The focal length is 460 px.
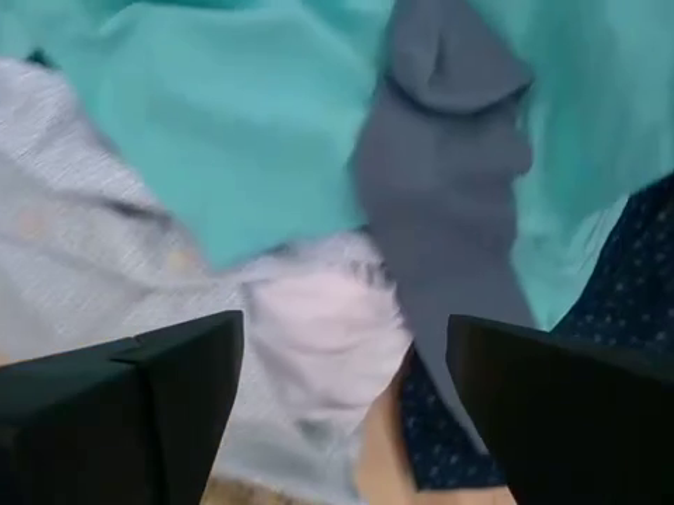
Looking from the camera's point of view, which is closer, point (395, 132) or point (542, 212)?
point (395, 132)

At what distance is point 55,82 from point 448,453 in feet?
1.095

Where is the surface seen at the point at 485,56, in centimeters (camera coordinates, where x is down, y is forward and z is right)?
(-10.6, 25.3, 8.0)

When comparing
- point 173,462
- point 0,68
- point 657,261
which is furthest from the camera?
point 657,261

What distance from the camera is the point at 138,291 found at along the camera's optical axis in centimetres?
24.4

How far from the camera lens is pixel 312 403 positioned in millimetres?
275

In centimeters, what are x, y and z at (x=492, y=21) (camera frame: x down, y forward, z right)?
(-13.0, 26.2, 8.7)

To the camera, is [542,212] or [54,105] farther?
[542,212]

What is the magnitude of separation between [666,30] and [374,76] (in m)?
0.147

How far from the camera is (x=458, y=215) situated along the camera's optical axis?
0.839 feet

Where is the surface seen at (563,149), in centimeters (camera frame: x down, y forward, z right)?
(-6.0, 27.4, 13.1)

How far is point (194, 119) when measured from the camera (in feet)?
0.748

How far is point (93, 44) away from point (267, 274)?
0.143 metres

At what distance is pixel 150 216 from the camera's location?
234 mm

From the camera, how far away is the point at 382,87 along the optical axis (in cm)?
24.3

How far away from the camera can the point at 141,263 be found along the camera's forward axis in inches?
9.41

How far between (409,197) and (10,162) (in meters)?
0.203

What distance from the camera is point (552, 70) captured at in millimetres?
264

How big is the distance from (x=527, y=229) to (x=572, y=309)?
0.299 ft

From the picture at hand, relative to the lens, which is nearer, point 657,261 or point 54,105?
point 54,105

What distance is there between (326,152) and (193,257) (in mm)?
91

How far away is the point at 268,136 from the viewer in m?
0.236

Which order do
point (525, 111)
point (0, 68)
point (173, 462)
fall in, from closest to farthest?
1. point (173, 462)
2. point (0, 68)
3. point (525, 111)
